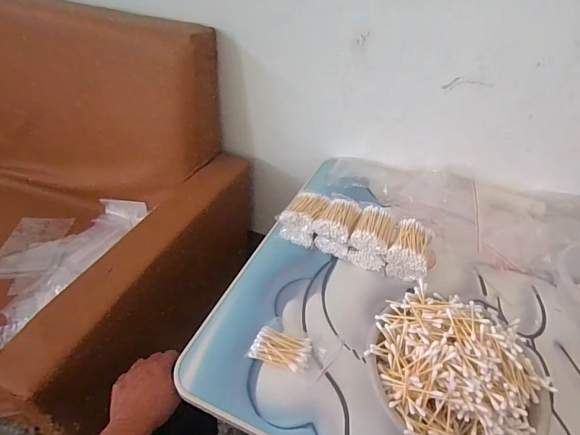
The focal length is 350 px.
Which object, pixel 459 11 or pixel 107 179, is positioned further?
pixel 107 179

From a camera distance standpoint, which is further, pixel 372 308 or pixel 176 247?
pixel 176 247

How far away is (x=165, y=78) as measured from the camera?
790mm

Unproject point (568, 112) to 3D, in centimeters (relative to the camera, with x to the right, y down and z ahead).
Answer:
(48.5, -18.3, 59.2)

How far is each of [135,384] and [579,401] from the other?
560mm

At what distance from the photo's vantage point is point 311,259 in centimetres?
58.4

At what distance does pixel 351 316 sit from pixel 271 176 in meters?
0.531

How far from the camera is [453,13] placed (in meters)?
0.569

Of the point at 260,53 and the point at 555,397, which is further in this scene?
the point at 260,53

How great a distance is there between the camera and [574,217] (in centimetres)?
63.3

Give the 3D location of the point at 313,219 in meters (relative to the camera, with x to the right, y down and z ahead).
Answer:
(0.038, 0.004, 0.570)

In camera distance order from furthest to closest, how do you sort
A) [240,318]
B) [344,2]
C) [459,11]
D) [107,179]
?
[107,179]
[344,2]
[459,11]
[240,318]

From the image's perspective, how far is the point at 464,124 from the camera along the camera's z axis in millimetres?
659

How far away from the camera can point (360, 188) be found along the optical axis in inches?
28.89

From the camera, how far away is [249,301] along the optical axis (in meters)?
0.518

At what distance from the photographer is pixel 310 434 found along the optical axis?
39.9 cm

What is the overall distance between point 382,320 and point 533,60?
50.3 cm

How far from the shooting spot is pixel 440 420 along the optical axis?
355 millimetres

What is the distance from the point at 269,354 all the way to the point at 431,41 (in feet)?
1.905

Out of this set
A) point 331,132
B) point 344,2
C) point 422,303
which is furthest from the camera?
point 331,132

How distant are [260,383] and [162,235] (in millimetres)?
395

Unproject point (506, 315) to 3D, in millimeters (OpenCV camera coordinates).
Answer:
(327, 148, 515)

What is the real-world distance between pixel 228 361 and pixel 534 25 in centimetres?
68.2
